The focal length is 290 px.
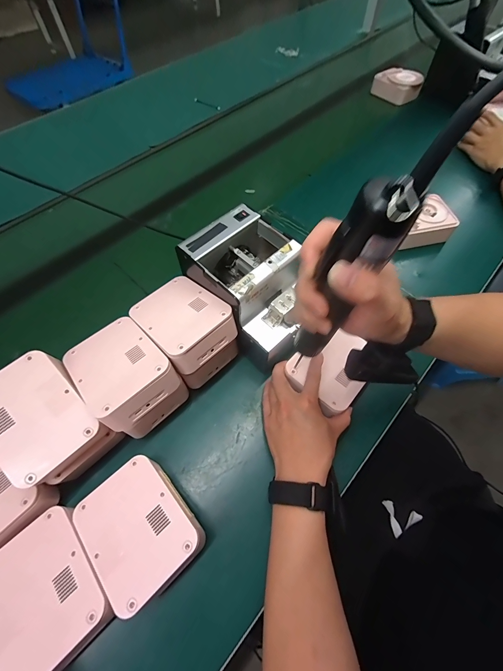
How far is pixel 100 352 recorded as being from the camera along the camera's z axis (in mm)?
362

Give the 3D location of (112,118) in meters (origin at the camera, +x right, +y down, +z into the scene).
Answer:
(-0.370, -0.577, 0.767)

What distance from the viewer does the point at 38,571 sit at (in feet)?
0.980

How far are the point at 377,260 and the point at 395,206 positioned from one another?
0.131ft

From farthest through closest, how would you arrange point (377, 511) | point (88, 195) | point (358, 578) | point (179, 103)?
point (179, 103) > point (88, 195) > point (377, 511) > point (358, 578)

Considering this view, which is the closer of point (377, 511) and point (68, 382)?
point (68, 382)

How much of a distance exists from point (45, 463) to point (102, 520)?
0.088m

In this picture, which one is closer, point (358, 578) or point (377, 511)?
point (358, 578)

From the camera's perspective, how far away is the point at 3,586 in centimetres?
29.5

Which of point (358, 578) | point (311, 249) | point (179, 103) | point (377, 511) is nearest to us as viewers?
point (311, 249)

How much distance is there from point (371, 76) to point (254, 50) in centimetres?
48.1

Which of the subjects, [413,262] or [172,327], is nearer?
[172,327]

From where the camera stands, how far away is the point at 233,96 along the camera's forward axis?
0.913m

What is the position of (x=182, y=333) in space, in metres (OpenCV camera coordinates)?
(-0.085, -0.003, 0.354)

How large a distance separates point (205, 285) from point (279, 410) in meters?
0.197

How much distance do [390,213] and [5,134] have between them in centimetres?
94.1

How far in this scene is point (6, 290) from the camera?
1.911 ft

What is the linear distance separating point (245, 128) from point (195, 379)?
0.901 meters

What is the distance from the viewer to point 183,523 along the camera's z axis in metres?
0.314

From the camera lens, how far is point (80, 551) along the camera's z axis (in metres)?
0.307

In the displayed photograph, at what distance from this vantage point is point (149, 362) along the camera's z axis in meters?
0.340

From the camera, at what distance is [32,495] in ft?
1.062

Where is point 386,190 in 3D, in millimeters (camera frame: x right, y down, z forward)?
(77, -82, 164)
